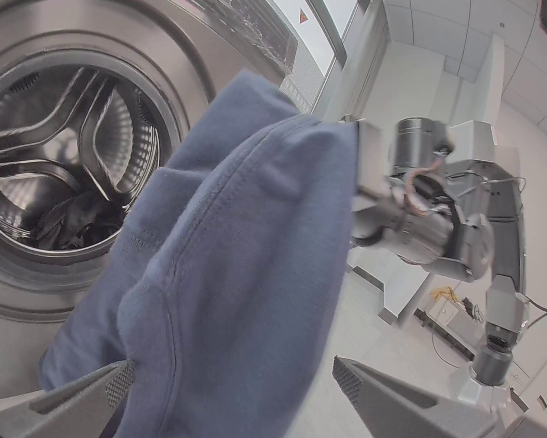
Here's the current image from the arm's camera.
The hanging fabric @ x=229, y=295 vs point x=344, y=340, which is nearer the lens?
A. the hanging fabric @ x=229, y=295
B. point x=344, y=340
A
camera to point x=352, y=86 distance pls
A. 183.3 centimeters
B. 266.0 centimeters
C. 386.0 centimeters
A
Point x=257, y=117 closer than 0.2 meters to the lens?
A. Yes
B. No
A
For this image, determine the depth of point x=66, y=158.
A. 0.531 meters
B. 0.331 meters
B
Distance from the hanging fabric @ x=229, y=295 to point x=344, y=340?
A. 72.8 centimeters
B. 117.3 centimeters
B
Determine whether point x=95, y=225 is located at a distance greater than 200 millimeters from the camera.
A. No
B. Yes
B
